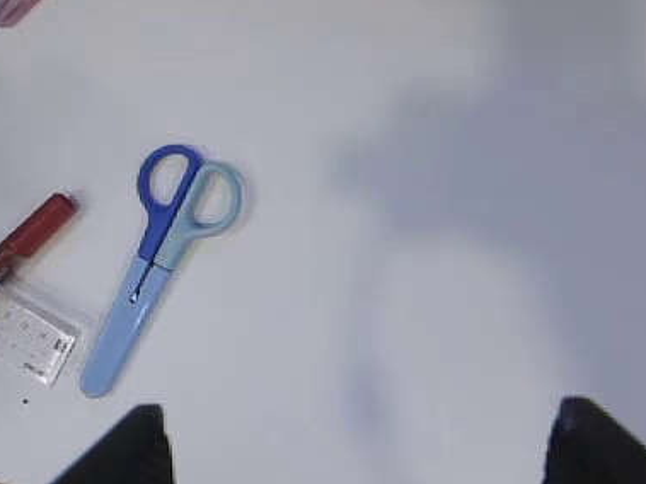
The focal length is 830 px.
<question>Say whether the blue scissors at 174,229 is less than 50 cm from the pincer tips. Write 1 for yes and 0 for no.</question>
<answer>1</answer>
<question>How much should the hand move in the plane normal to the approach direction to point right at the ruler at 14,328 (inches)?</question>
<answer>6.1 in left / 4.9 in down</answer>
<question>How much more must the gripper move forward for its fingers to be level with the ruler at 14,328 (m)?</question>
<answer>0.252 m</answer>
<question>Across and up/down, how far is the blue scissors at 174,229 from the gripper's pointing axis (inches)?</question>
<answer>3.0 in left / 3.0 in down</answer>
